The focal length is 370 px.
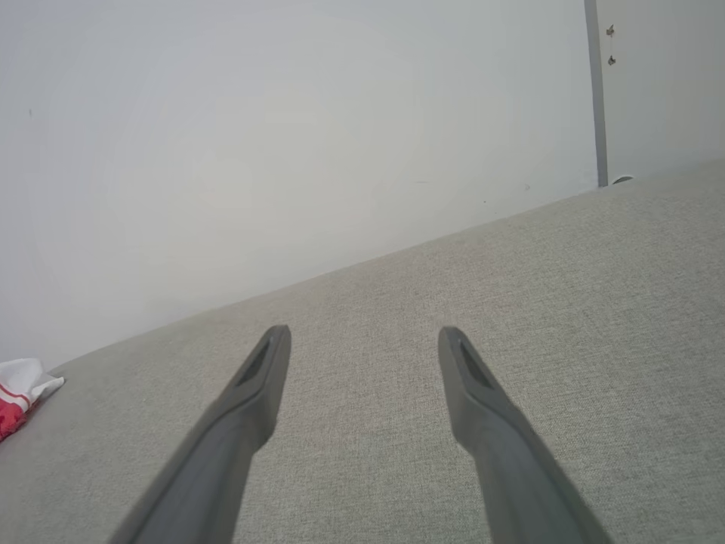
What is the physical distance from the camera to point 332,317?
350 millimetres

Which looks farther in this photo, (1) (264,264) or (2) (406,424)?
(1) (264,264)

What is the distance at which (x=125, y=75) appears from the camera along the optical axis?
0.529 meters

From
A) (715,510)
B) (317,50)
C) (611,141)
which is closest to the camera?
(715,510)

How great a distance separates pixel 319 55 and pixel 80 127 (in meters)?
0.381

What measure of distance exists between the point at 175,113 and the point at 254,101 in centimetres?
12.0

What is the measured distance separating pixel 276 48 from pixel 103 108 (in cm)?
27.5

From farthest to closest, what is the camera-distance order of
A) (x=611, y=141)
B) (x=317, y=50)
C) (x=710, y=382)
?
(x=611, y=141) > (x=317, y=50) > (x=710, y=382)

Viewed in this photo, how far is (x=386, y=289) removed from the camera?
361 millimetres

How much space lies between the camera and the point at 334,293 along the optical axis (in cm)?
39.5

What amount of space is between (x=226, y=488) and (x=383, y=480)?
0.155m

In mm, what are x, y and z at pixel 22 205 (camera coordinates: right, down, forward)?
(-593, -116, 636)

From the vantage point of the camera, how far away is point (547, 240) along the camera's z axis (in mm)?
335

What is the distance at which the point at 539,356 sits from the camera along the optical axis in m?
0.225

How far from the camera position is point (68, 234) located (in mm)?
658

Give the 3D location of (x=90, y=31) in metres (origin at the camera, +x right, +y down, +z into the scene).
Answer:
(-0.365, -0.323, 0.504)

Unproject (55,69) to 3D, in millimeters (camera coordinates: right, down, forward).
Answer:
(-436, -287, 528)

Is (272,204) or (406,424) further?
(272,204)

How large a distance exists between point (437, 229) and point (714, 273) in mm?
398

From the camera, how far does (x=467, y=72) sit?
0.502m

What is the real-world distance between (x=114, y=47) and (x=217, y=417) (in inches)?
24.89

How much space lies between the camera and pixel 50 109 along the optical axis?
0.556 metres

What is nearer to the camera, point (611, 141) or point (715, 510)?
point (715, 510)
